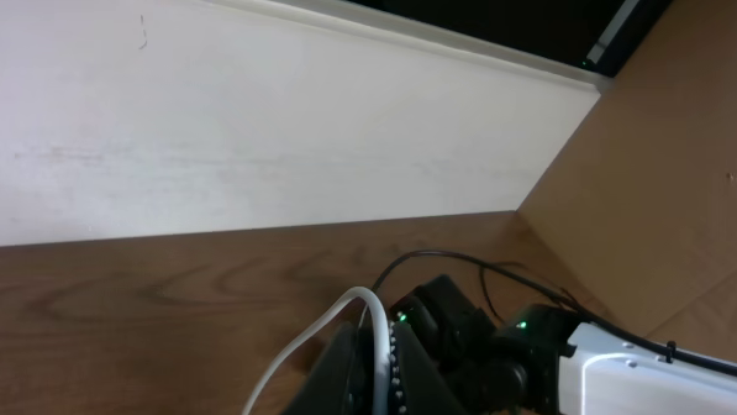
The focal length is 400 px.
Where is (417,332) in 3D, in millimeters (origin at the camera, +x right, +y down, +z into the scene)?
(45, 114, 366)

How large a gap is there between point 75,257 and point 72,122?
0.632 feet

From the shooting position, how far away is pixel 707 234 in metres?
0.737

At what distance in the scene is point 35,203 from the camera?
490mm

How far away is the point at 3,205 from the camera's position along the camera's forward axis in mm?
474

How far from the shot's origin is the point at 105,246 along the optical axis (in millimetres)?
563

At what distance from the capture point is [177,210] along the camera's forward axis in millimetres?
593

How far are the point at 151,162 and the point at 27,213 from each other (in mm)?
154

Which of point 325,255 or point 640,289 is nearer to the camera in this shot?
point 325,255

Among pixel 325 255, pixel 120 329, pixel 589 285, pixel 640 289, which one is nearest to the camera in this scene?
pixel 120 329

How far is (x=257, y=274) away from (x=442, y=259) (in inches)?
14.84

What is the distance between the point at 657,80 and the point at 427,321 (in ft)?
2.519

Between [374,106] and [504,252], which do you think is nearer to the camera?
[374,106]

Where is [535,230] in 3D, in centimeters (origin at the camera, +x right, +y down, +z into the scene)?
(43.6, 6.0, 104.3)

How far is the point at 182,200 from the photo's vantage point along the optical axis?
1.918ft

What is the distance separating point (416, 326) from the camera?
36.6 centimetres

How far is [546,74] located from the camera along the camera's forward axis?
76.4 centimetres

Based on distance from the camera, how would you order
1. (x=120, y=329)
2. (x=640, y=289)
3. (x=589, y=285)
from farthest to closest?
(x=589, y=285)
(x=640, y=289)
(x=120, y=329)

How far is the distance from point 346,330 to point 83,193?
0.555 metres

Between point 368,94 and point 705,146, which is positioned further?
point 705,146

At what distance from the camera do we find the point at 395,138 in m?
0.697

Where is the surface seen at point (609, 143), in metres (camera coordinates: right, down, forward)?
(0.532, -0.141, 0.873)

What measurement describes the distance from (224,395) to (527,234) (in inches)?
32.09
